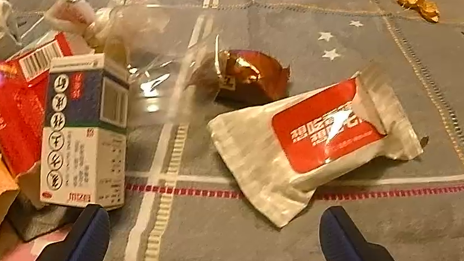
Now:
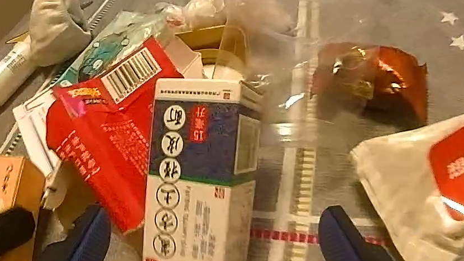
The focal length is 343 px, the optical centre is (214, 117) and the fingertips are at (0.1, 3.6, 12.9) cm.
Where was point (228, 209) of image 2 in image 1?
[97, 145]
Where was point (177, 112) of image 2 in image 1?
[63, 79]
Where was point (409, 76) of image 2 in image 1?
[269, 73]
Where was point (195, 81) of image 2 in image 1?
[78, 57]
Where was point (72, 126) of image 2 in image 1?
out of view
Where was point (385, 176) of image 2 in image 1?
[237, 141]
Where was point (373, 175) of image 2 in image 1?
[226, 139]
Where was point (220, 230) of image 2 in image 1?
[92, 161]
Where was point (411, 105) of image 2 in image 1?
[267, 94]
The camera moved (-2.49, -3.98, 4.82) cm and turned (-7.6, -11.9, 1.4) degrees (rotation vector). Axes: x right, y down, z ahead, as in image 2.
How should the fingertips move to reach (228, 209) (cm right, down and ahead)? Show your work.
Match in image 1: (97, 145)
Lens distortion: small
Corrected for the turn = (97, 145) rotated by (7.6, 11.9, -1.4) degrees = (173, 101)
Parallax in y = 101 - 209 = -108 px
Pixels from centre = 101 - 117 = -16 px
Depth = (focal length × move down - pixels from centre × move ahead) / parallax = (343 × (-3.98) - (-16) × 4.82) / (-108) = (-1365.14 - (-77.12)) / (-108) = -1288.02 / (-108) = 11.9 cm
Right of the camera = (x - centre x) × depth / focal length = (228 - 214) × 11.9 / 343 = 0.5 cm
Down from the camera = (y - centre y) × depth / focal length = (209 - 117) × 11.9 / 343 = 3.2 cm
From the fingertips = (right, down, depth) - fingertips = (0.5, 3.2, 11.9) - (0.1, 3.6, 12.9) = (0.4, -0.4, -1.0) cm
Would the fingertips close on that exact spot? yes
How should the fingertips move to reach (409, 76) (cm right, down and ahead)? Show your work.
Match in image 1: (269, 73)
Lens distortion: too large to triangulate
Depth ≈ 16.2 cm
Right of the camera ≈ 10.5 cm
Down from the camera ≈ -2.2 cm
From the fingertips = (right, down, depth) - fingertips = (10.5, -2.2, 16.2) - (0.1, 3.6, 12.9) = (10.4, -5.8, 3.3) cm
Would the fingertips close on that exact spot? no
